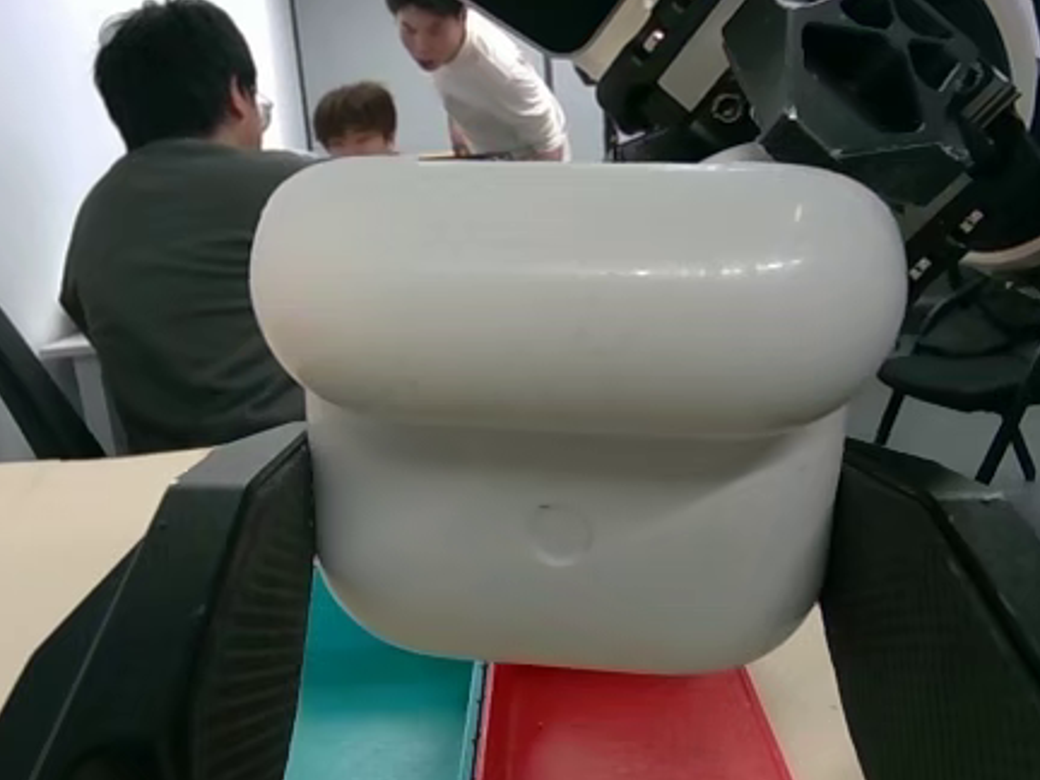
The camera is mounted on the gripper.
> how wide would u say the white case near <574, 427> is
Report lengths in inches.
2.0 in, roughly.
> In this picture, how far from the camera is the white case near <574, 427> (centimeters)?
That's 8.0 cm.
